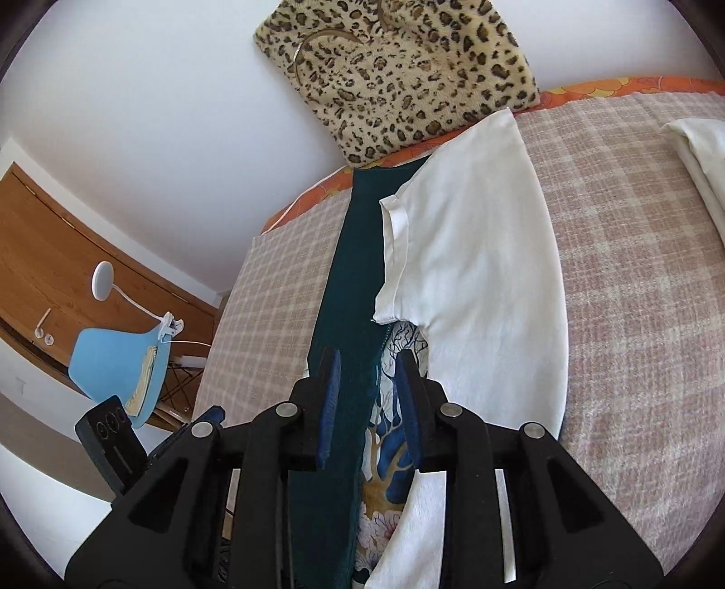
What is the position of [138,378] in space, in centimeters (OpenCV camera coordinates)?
(-91.6, 37.3, 81.3)

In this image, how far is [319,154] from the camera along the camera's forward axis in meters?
0.591

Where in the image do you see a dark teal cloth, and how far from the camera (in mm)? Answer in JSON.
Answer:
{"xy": [351, 290], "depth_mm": 318}

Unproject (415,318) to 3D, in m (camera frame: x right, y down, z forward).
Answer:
(0.042, 0.027, 0.228)

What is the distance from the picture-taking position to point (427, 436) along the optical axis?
7.0cm

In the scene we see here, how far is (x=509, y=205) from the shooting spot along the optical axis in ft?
0.767

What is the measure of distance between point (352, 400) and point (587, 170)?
318 mm

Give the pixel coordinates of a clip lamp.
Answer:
(103,281)

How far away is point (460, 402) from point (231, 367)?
41.4 centimetres

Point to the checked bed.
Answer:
(635, 317)

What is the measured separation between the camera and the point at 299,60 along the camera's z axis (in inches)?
13.94

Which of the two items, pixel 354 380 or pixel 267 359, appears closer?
pixel 354 380

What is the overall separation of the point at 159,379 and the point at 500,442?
0.974 m

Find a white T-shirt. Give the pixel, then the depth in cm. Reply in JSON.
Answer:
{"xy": [480, 253], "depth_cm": 23.1}

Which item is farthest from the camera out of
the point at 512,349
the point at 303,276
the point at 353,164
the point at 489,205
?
the point at 353,164

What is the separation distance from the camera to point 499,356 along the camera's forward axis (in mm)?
179

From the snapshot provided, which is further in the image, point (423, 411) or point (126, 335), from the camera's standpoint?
point (126, 335)

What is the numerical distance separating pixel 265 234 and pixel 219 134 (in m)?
0.304

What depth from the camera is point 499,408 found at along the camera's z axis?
161 millimetres

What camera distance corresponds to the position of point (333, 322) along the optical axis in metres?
0.312

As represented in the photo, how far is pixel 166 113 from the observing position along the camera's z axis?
0.507m
